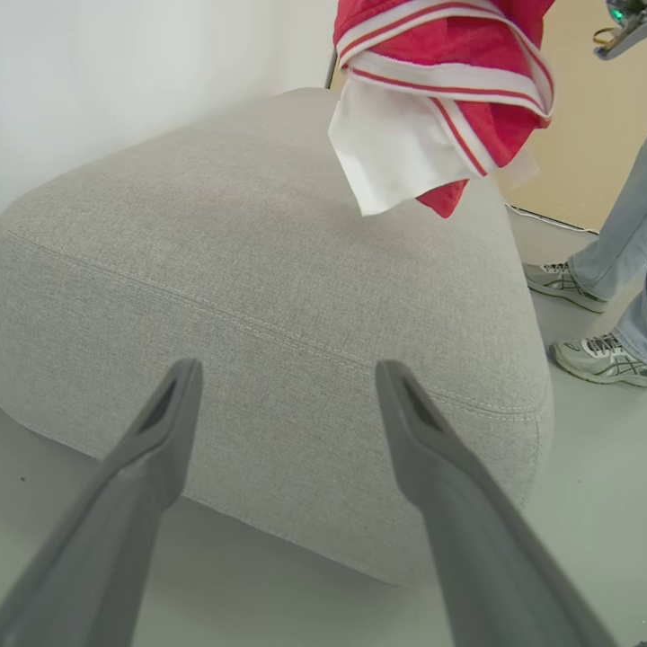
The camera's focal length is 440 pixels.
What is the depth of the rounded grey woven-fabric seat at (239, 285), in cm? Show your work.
True size ≈ 49.9 cm
Edge pixels: (26, 194), (554, 421)
Size in pixels = √((554 − 26)² + (421 − 194)²) = 575 px
Distance from the camera = focal length × true size / size in pixels = 440 × 49.9 / 575 = 38.2 cm
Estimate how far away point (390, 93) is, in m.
0.316
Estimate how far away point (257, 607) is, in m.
0.469
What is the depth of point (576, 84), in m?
1.462
